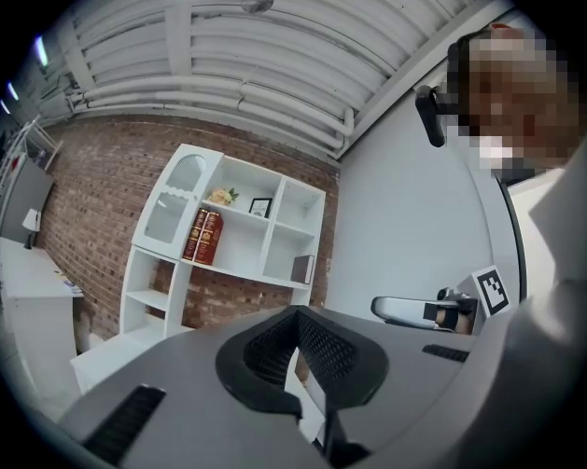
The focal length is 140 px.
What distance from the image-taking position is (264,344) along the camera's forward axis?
70 mm

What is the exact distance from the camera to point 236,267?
85.5 cm

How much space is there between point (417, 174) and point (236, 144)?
143.5 centimetres

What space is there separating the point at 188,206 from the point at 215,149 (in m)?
0.771

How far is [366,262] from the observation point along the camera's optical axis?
0.878 m

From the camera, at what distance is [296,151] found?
1.338 meters

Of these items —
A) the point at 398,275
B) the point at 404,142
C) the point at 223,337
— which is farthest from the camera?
the point at 404,142

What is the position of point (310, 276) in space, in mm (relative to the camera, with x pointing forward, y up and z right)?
(741, -228, 91)

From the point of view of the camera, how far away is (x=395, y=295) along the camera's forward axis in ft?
2.048

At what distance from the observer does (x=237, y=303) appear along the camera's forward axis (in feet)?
2.893

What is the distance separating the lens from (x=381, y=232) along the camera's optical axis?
2.701 ft

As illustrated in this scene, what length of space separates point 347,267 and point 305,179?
34.43 inches

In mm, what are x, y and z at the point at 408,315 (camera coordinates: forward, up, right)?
(119, -92, 129)

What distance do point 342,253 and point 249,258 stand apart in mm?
731

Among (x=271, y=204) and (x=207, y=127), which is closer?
(x=271, y=204)

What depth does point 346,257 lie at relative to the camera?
106.2cm

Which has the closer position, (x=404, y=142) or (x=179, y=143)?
(x=404, y=142)

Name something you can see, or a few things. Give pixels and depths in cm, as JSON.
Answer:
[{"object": "red books", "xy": [202, 236], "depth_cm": 63.6}, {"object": "grey book", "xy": [302, 268], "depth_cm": 79.8}]
